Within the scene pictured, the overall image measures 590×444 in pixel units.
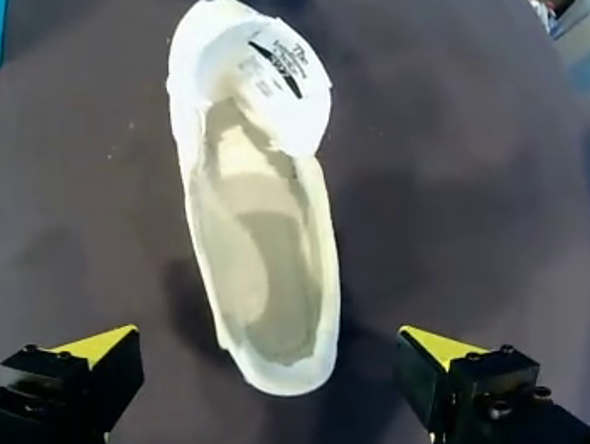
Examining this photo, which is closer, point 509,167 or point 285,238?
point 285,238

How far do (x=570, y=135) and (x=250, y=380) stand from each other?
418 mm

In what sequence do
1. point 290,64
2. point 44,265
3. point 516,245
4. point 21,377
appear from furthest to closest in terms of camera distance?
point 516,245
point 44,265
point 290,64
point 21,377

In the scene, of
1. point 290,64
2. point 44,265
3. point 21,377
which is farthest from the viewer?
point 44,265

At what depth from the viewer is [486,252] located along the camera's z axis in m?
0.293

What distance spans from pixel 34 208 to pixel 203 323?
184mm

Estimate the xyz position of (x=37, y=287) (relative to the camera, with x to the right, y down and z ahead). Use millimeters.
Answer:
(-225, 63, 253)

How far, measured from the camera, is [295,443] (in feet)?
0.866

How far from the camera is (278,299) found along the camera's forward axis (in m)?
0.265

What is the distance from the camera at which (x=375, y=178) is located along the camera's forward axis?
0.946 ft

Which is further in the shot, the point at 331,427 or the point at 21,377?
the point at 331,427

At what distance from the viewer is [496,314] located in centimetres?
29.0

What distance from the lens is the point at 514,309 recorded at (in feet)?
0.958

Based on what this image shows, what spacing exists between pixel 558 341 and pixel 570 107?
0.894 feet

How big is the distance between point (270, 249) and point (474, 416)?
0.710ft

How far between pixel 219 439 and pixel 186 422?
0.032 metres

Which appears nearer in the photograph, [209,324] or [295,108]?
[295,108]

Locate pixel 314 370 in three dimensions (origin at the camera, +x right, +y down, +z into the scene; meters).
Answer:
(0.010, 0.071, 0.161)

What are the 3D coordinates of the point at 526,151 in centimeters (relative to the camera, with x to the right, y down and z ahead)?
(24.1, -6.8, 30.8)

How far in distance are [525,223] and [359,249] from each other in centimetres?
17.8

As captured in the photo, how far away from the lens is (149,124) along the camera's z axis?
0.901ft

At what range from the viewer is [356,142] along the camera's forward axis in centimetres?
28.9

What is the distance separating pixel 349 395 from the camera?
0.271 m
